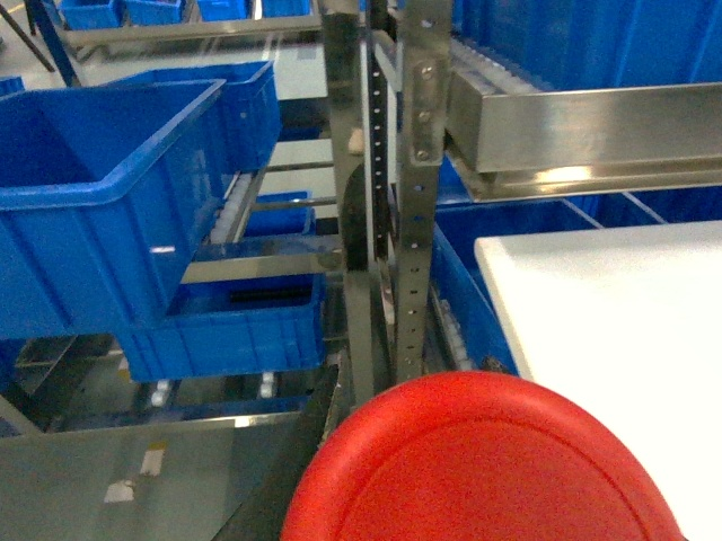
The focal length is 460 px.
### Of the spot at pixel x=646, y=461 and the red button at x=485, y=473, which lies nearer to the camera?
red button at x=485, y=473

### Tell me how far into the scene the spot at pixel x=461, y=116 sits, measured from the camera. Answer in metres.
0.477

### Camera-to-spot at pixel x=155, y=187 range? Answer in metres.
0.486

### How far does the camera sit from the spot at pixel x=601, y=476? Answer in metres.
0.067

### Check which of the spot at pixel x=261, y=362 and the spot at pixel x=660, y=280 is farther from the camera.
spot at pixel x=261, y=362

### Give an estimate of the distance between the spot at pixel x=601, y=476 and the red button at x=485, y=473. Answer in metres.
0.017

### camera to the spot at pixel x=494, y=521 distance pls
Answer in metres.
0.066

